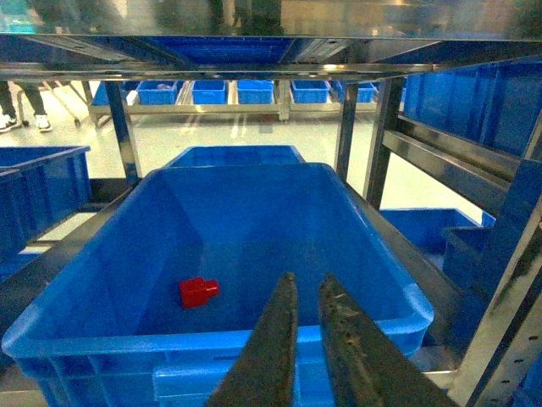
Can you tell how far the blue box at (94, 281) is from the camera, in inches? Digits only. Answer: 14.1
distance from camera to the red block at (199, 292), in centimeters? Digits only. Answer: 51.9
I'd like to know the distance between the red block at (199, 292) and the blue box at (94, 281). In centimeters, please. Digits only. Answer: 18.4
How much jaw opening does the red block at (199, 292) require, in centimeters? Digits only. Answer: 5.9
